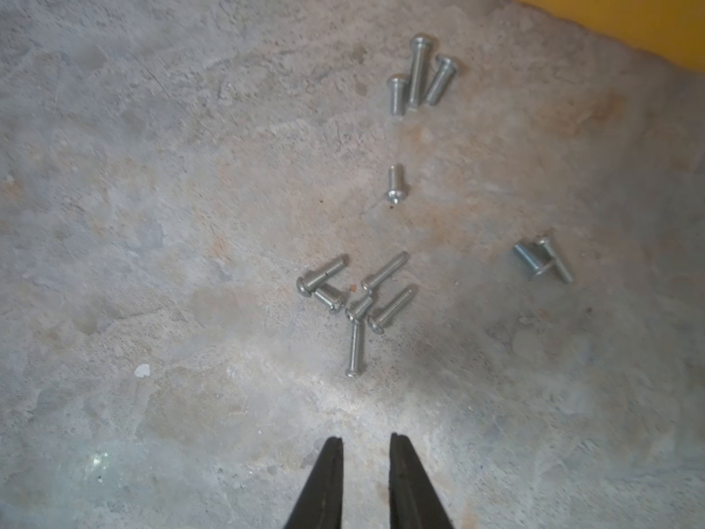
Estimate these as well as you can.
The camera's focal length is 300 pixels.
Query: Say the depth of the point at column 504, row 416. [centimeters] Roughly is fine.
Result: 13
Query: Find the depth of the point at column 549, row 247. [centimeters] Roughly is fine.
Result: 12
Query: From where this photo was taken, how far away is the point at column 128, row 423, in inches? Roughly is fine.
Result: 6
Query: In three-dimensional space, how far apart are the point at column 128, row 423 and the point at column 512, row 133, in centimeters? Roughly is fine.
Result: 23
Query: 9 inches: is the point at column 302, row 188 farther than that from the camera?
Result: No
